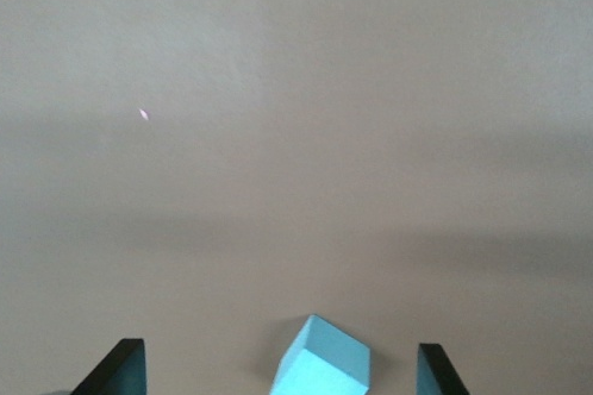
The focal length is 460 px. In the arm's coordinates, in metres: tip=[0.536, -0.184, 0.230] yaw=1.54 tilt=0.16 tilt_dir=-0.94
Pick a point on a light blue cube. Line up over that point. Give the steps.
Light blue cube: at (322, 382)
Spot straight below the gripper: (333, 213)
Offset right in the picture ~ -0.005 m
Offset up in the picture ~ -0.123 m
Picture right, in the arm's axes = (cos(yaw), sin(yaw)) = (cos(1.54), sin(1.54)) = (0.031, 1.000)
Picture up, in the arm's axes = (-sin(yaw), cos(yaw)) = (-1.000, 0.031)
Move = offset right * picture right + offset up * picture up = -0.005 * (0.031, 1.000) + (-0.123) * (-1.000, 0.031) = (0.123, -0.009) m
Goal = tip + move = (0.536, -0.184) + (0.123, -0.009) = (0.659, -0.193) m
Length of the move = sqrt(0.123**2 + (-0.009)**2) = 0.123 m
Lined up before moving (within 0.02 m)? 0.123 >= 0.02, so no
